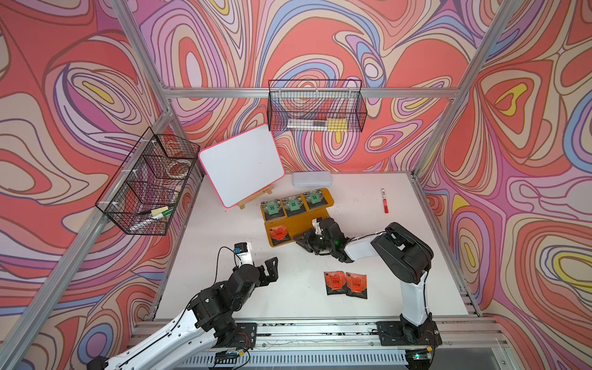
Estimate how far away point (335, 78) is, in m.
0.896
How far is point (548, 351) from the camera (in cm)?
61.3
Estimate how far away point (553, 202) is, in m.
0.592
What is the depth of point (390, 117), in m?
1.024
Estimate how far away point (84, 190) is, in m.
0.588
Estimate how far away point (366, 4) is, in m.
0.730
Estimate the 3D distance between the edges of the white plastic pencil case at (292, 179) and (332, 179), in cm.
21.1
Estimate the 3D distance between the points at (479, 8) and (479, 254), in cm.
83.1
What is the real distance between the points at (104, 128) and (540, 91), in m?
1.228
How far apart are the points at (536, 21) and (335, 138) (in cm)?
70.9
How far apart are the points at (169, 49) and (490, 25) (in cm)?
109.6
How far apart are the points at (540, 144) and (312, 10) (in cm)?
78.0
